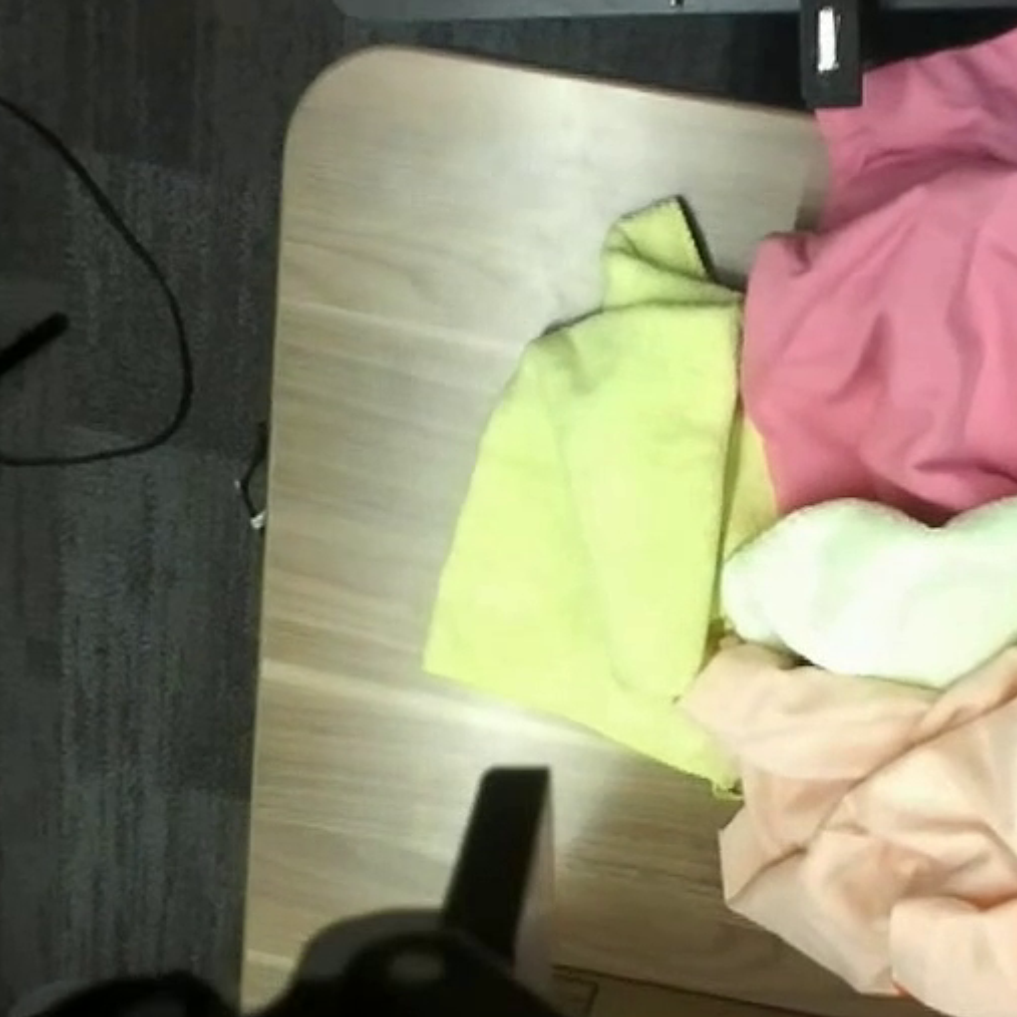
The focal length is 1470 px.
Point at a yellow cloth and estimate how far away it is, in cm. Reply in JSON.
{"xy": [618, 496], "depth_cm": 58.2}
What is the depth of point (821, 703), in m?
0.603
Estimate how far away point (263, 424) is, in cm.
148.2
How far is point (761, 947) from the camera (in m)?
0.710
